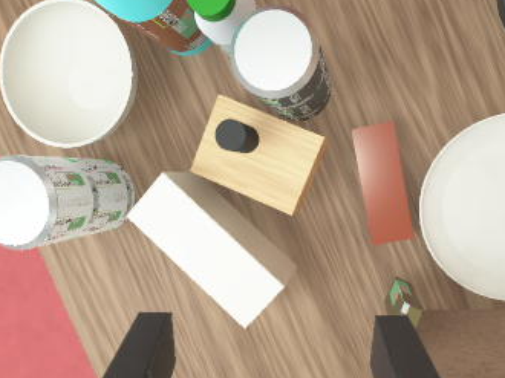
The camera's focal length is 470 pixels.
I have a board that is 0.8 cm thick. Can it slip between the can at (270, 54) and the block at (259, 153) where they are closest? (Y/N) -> N
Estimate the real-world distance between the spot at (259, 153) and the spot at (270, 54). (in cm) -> 10.3 cm
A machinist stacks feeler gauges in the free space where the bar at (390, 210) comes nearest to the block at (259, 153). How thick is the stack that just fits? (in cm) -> 2.0 cm
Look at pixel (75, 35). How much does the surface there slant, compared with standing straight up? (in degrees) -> 52 deg
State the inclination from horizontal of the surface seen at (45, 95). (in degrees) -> 39 deg
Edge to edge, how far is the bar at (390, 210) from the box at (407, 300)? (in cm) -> 3.2 cm
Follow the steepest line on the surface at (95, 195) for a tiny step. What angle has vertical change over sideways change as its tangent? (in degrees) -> 90 deg
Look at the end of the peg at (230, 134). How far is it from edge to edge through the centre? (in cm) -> 2.1 cm
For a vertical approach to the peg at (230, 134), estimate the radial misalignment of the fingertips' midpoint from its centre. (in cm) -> 9.9 cm
